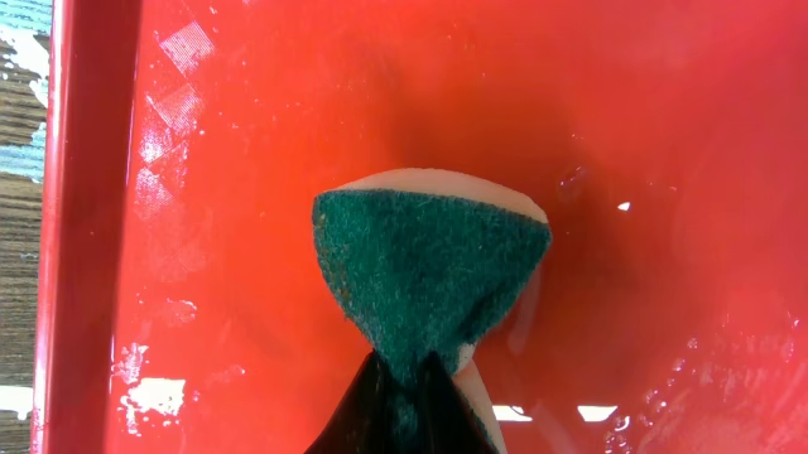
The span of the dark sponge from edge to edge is 1.6 inches.
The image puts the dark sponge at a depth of 3.2 inches.
